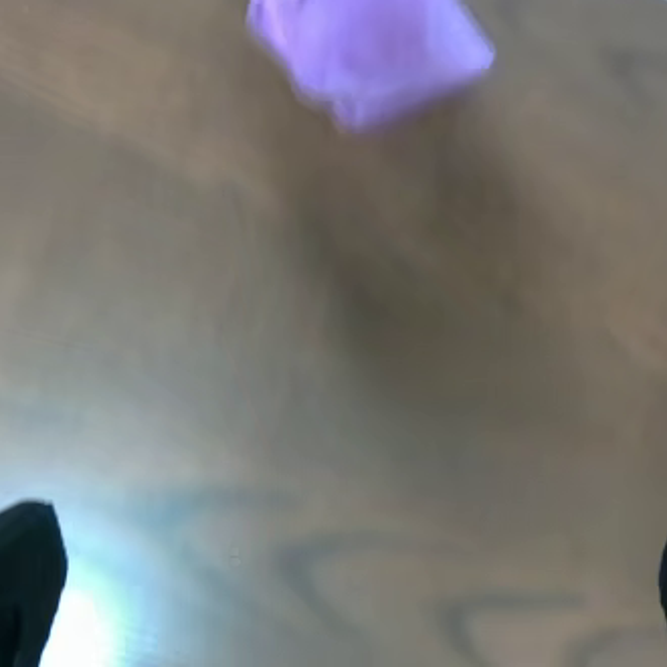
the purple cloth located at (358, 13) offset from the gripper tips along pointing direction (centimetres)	44.4
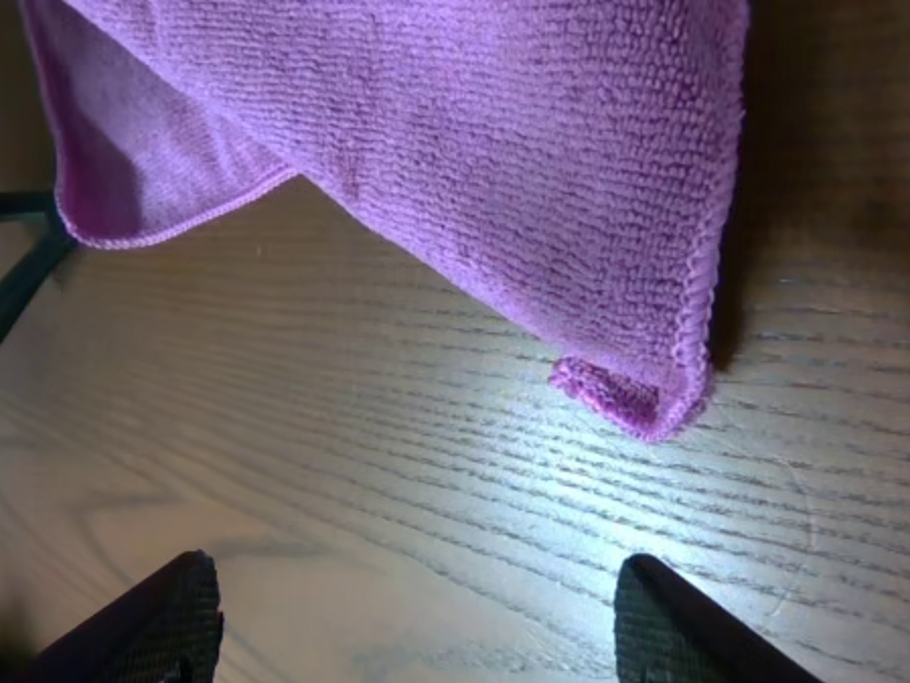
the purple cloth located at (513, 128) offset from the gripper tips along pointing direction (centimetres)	6.9
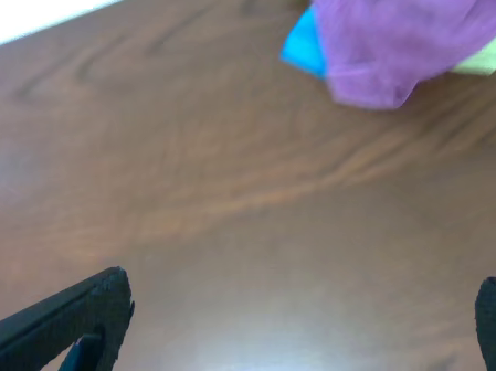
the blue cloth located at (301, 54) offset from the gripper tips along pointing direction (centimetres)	36.6
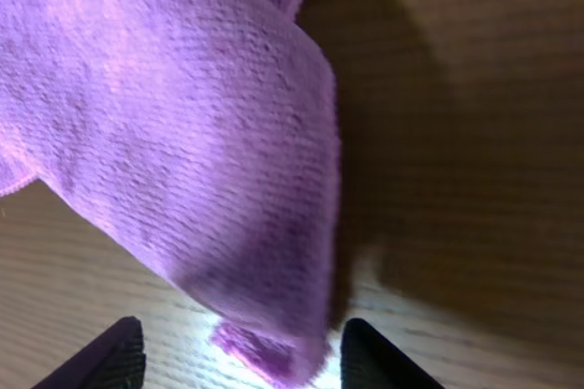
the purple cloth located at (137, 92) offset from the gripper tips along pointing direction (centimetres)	4.9
